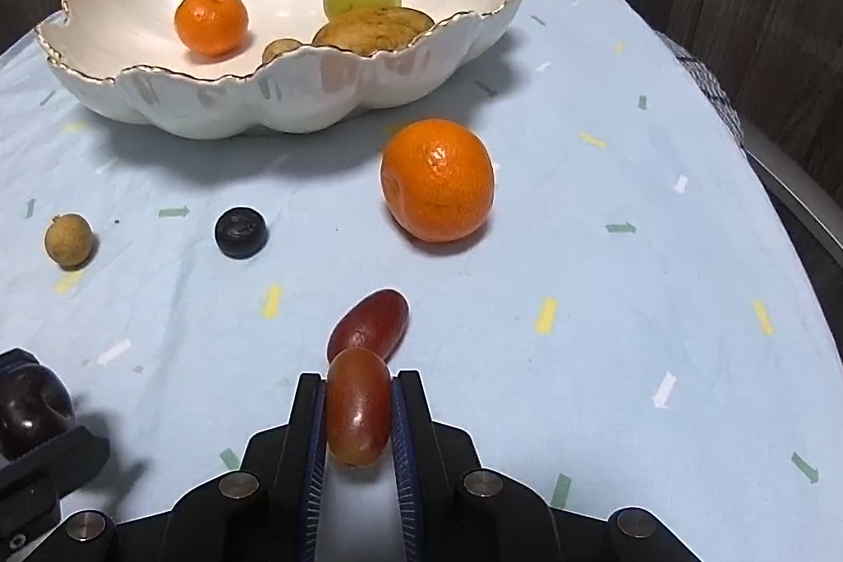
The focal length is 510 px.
Quick one: the cherry or the tan longan, which is farther out from the camera?
the tan longan
For this photo, is the dark blueberry or the pale blue cloth closer to the camera?
the pale blue cloth
Check which of the red grape and the white scalloped bowl is farther from the camera.
the white scalloped bowl
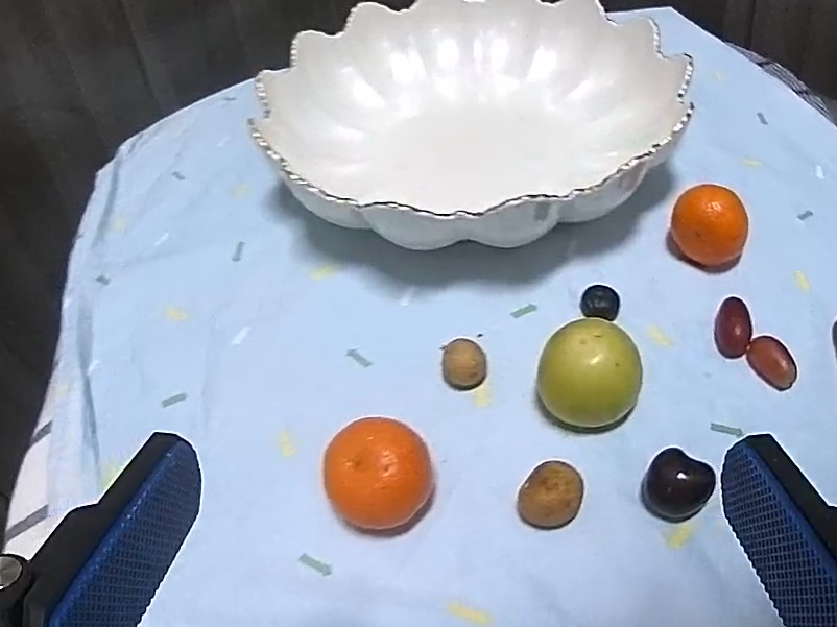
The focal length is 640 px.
Quick one: the dark plum or the empty white scalloped bowl, which is farther out from the camera?
the empty white scalloped bowl
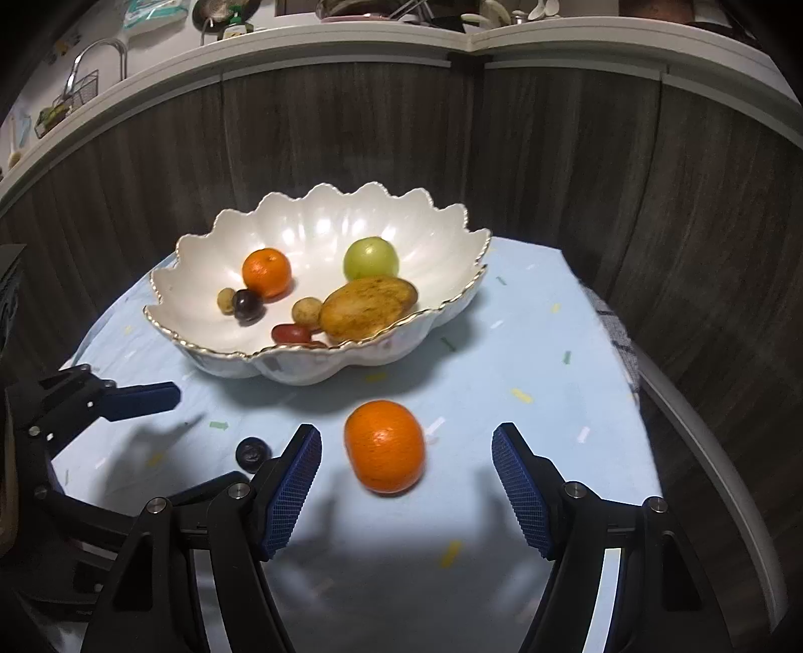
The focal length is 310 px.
Quick one: the light blue patterned cloth or the small dark berry, which is farther out from the camera?
the light blue patterned cloth
